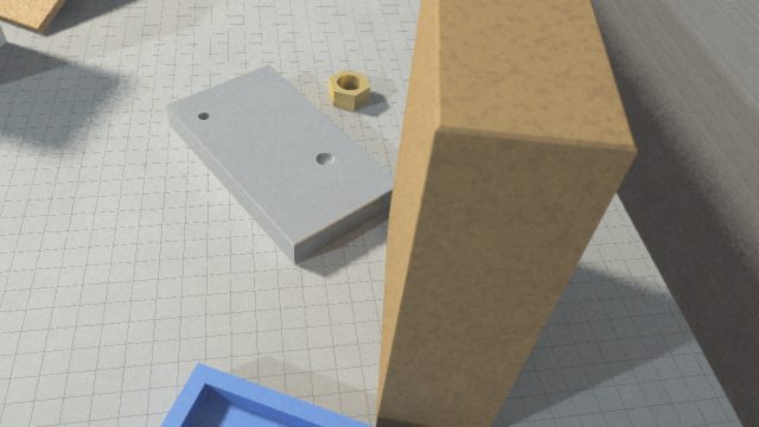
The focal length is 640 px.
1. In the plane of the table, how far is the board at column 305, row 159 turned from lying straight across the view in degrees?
50
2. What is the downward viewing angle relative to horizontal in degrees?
49
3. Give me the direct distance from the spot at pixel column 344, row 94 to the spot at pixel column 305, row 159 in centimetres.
5
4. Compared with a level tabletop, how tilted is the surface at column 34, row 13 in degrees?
22
